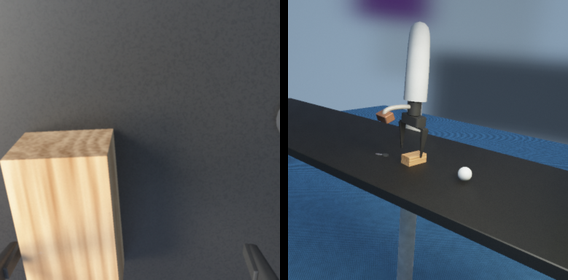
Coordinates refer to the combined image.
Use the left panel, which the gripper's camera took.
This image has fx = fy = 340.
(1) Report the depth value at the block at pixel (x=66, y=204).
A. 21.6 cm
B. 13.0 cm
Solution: B.
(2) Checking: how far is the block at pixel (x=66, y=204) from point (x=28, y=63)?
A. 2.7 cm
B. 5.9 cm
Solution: B.
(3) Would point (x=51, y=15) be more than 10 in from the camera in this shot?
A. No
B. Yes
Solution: A.
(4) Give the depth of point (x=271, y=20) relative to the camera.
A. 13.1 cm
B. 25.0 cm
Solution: A.
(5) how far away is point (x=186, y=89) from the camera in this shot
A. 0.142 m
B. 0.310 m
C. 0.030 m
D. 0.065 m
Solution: A.
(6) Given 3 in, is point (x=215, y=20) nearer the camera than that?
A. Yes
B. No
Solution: B.
